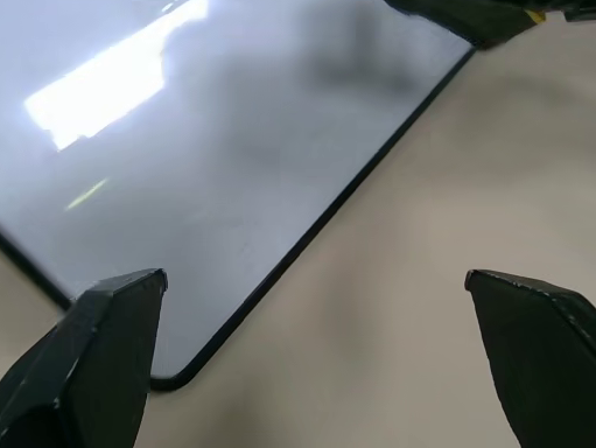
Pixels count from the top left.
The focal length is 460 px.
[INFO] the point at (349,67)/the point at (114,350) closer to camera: The point at (114,350)
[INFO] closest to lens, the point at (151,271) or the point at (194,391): The point at (151,271)
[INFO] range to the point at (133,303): 3.1 inches
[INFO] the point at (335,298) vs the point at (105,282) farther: The point at (335,298)
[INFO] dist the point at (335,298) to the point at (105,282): 3.4 inches
